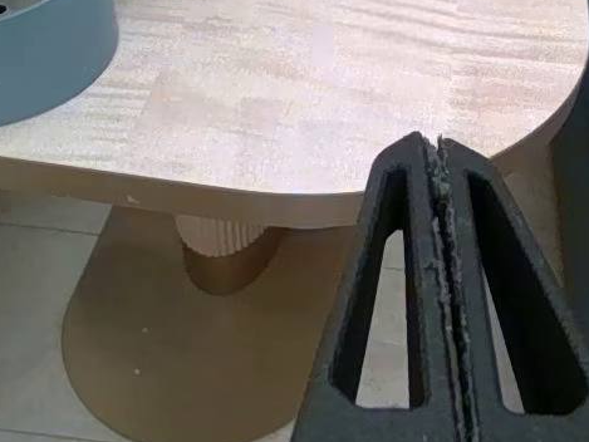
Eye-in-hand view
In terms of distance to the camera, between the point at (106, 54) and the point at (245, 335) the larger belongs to the point at (245, 335).
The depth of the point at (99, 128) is 34 centimetres.
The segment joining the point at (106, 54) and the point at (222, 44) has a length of 5 centimetres.
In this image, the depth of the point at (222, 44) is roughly 38 centimetres.
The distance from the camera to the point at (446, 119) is 33 centimetres.
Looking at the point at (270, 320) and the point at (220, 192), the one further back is the point at (270, 320).
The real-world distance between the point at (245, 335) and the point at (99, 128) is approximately 81 centimetres.
